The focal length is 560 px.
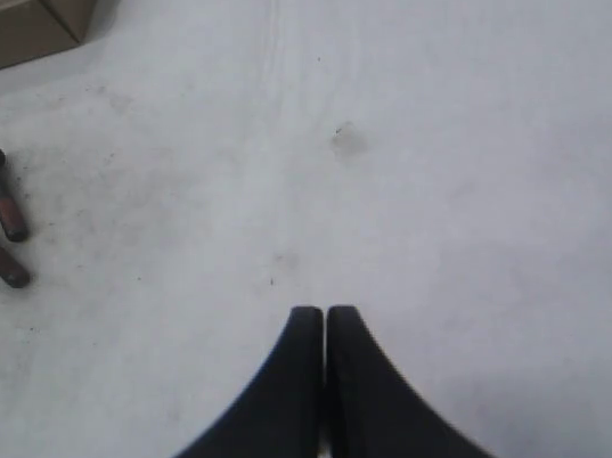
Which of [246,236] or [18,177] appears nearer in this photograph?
[246,236]

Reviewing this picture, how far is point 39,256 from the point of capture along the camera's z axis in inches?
10.67

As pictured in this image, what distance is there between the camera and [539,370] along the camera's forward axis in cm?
17.6

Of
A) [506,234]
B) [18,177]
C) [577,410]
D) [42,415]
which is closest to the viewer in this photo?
[577,410]

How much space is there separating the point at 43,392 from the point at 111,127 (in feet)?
0.462

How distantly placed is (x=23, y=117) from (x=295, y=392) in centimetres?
31.3

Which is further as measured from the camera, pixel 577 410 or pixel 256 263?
pixel 256 263

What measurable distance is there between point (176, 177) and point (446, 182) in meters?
0.128

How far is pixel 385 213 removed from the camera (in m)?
0.222

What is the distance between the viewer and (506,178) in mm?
213

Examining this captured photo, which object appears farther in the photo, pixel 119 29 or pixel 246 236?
pixel 119 29

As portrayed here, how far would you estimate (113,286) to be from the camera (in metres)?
0.248

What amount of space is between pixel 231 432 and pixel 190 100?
24.7cm

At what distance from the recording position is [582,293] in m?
0.183

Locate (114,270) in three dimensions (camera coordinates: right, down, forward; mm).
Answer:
(-84, 18, 252)

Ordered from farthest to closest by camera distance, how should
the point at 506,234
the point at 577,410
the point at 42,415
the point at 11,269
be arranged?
the point at 11,269 > the point at 42,415 > the point at 506,234 > the point at 577,410

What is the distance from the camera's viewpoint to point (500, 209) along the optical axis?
0.207 meters

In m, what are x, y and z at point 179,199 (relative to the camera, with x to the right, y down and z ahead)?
(-0.059, -0.014, 0.262)

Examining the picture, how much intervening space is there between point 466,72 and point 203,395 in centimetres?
17.5

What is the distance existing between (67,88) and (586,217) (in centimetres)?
29.1

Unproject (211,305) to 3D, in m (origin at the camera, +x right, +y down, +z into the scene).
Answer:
(-0.038, 0.030, 0.226)

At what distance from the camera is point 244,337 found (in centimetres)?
21.5

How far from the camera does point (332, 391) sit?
0.103 meters
